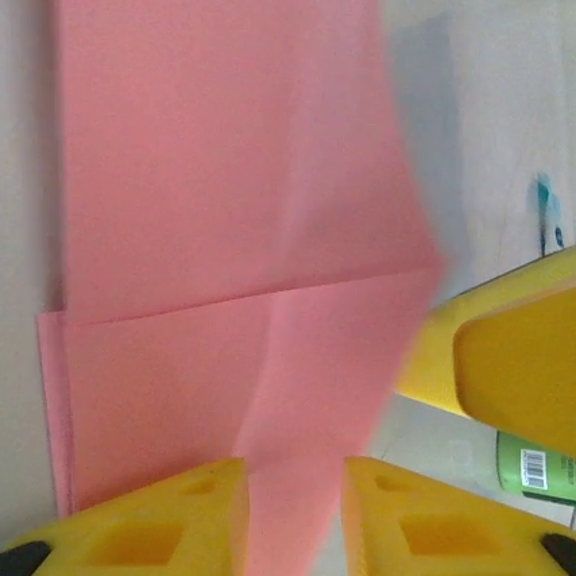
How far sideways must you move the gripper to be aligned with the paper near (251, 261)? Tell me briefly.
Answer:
Just about 0.9 centimeters to the left.
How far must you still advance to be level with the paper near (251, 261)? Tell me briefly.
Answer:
Roughly 3.7 centimeters.
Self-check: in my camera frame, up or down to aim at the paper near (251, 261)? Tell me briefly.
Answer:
Up, as the camera sees it.
